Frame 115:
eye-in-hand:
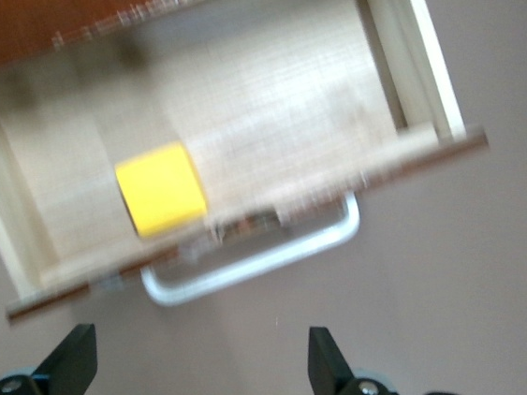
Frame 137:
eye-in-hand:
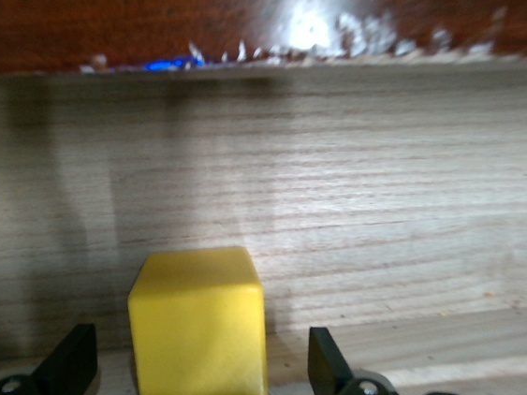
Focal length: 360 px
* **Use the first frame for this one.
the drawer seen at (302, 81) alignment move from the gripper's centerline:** Right 0.07 m, up 0.14 m.
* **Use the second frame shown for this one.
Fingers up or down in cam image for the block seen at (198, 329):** Up.
